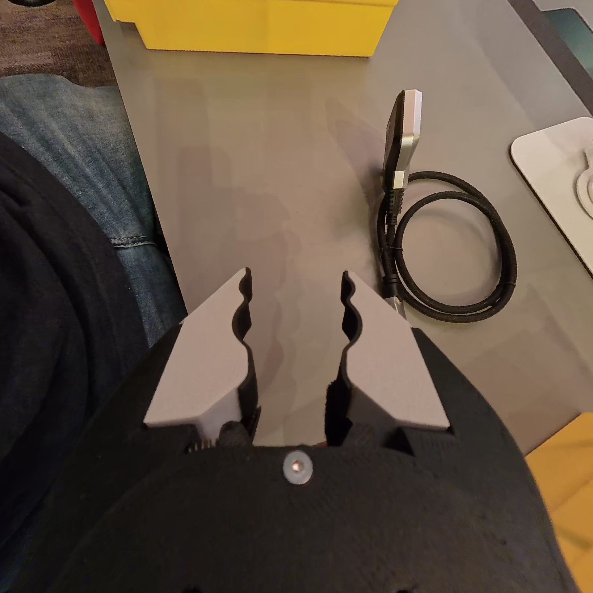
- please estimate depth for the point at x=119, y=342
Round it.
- 21 cm
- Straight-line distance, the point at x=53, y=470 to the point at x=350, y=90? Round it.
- 45 cm
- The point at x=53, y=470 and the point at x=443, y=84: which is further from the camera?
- The point at x=443, y=84
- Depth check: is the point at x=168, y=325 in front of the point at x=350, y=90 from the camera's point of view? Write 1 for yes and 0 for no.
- 1
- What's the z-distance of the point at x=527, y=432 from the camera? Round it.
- 22 cm
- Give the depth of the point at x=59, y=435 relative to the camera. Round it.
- 17 cm
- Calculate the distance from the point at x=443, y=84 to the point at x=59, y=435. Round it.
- 53 cm
